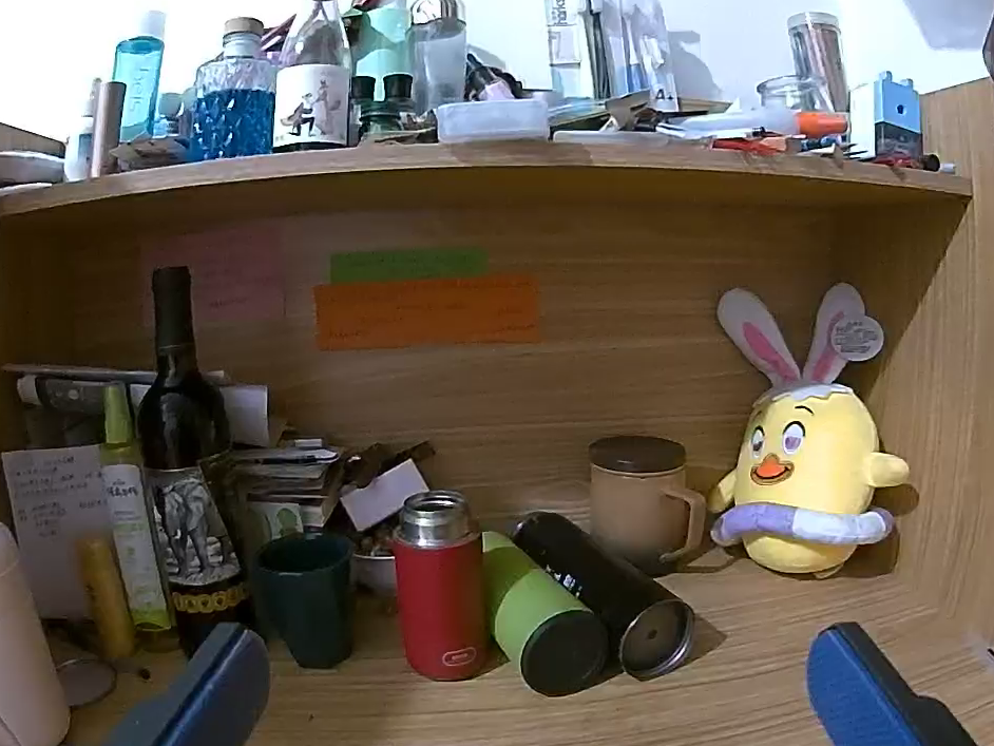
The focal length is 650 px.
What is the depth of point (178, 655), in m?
0.45
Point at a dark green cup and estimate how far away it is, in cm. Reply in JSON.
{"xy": [308, 599], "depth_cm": 42.2}
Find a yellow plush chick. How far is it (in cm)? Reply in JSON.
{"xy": [809, 492], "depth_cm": 52.7}
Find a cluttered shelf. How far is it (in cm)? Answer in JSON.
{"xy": [498, 170], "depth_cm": 37.7}
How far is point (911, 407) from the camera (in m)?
0.53
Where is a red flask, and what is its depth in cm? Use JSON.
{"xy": [440, 587], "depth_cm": 42.0}
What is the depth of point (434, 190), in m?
0.45
